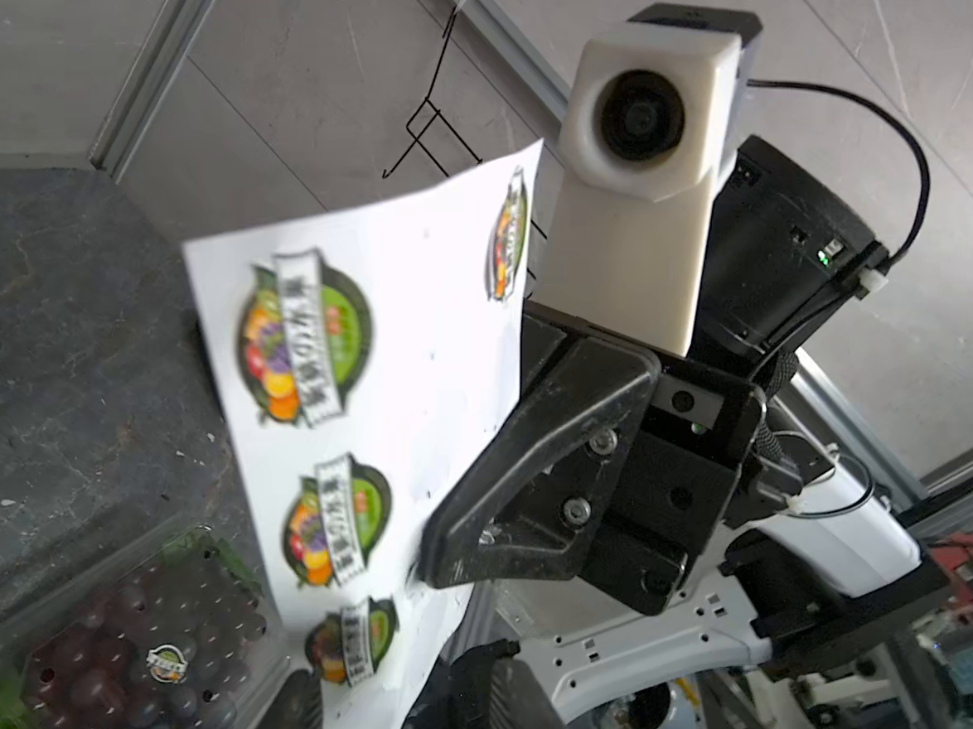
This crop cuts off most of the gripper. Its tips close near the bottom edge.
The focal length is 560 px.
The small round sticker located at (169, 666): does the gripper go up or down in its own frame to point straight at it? down
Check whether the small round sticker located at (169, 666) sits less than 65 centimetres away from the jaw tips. yes
